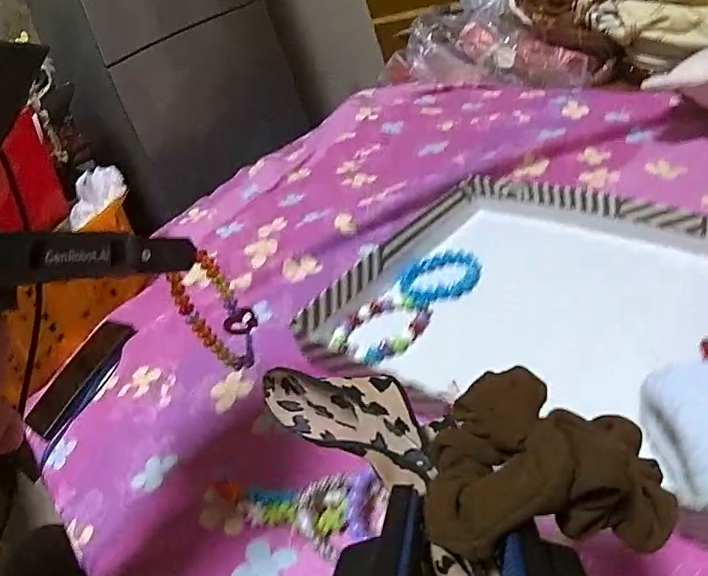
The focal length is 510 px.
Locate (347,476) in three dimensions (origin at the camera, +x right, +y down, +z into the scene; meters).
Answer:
(-0.005, 0.101, 0.262)

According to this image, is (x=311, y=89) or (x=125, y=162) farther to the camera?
(x=311, y=89)

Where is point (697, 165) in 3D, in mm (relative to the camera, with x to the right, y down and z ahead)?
(349, -145, 434)

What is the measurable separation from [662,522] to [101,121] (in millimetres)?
1569

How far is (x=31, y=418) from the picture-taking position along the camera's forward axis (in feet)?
1.561

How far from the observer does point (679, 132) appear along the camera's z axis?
504 mm

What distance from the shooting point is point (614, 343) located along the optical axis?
28.4 centimetres

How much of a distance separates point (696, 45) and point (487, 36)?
0.434m

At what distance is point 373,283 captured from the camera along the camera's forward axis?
404 millimetres

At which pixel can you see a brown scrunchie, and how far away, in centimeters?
(541, 460), 10.4 centimeters

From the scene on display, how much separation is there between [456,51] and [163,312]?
0.765 metres

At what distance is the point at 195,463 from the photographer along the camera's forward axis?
0.334 m

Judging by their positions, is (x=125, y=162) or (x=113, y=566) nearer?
(x=113, y=566)

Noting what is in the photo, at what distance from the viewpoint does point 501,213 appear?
1.484 ft

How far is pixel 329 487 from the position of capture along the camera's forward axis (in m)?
0.260

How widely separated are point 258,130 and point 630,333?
55.95 inches

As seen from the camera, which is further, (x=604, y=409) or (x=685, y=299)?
(x=685, y=299)

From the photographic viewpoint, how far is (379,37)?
4.919 ft
